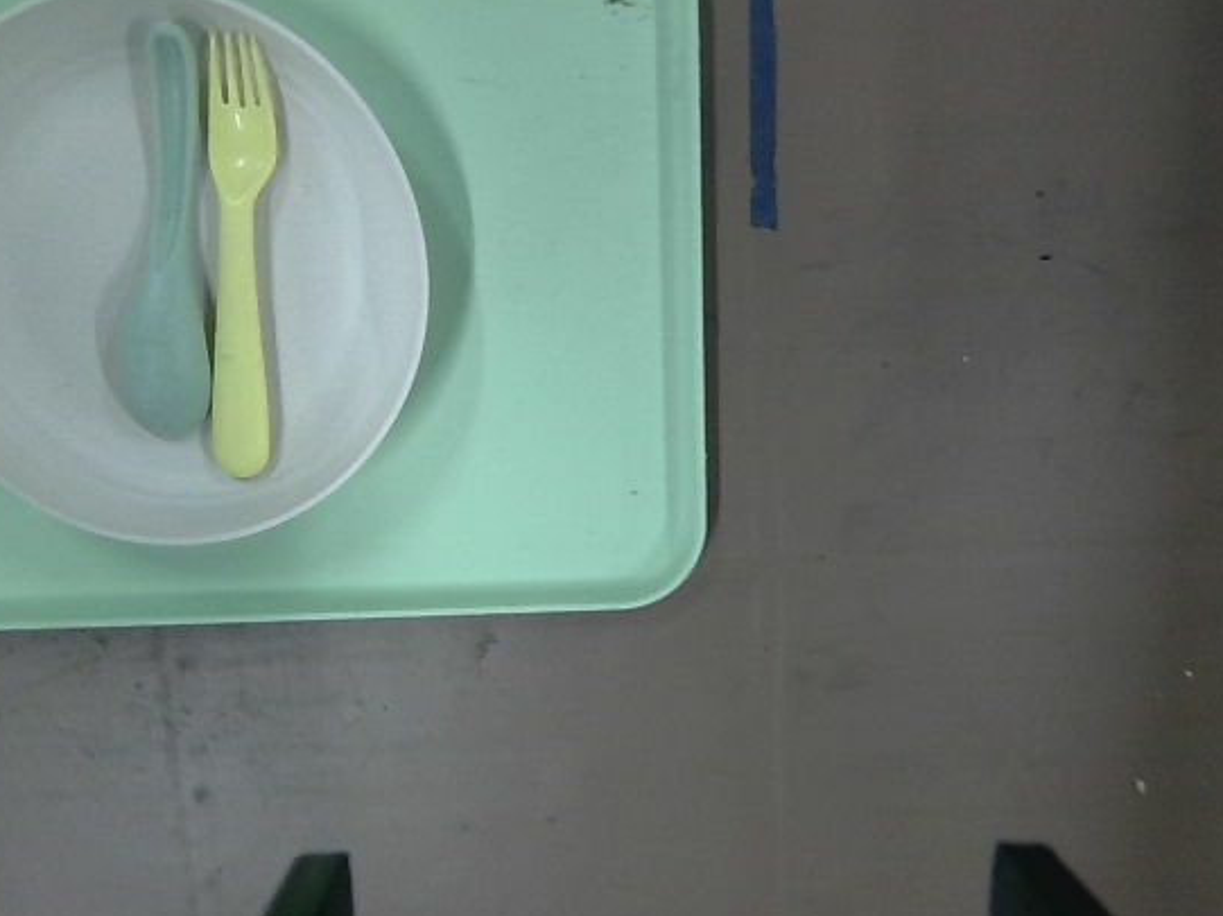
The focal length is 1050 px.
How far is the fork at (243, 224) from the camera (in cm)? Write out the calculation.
Physical span ~ 16.1 cm
Endpoints: (243, 35), (243, 478)
Apparent span = 478 - 35 = 443 px
Distance from the camera = focal length * physical span / apparent span = 1050 * 16.1 / 443 = 38.2 cm
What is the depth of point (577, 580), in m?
0.43
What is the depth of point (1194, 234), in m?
0.40
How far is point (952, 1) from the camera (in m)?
0.38
